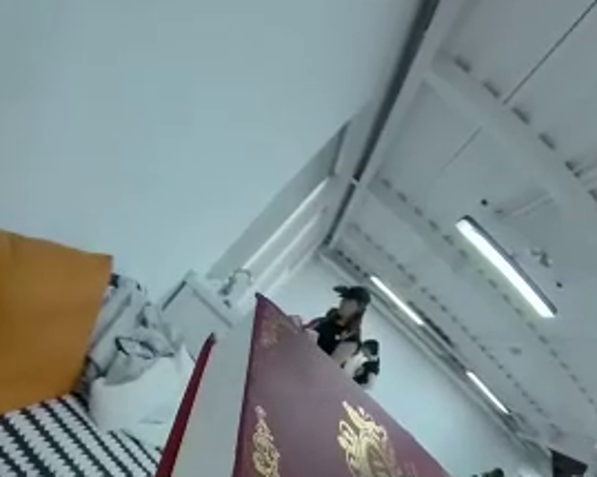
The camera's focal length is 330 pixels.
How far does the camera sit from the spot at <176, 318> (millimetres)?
The spot at <176, 318> sits about 1620 millimetres away.
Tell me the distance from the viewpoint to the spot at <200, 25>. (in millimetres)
The depth is 722 millimetres.
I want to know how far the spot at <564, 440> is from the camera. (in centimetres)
It's roughly 407.2 centimetres from the lens.
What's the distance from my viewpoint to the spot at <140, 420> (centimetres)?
I'd estimate 72.5 centimetres.
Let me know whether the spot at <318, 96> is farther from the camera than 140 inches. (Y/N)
N
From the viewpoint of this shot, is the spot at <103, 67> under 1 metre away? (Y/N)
Y
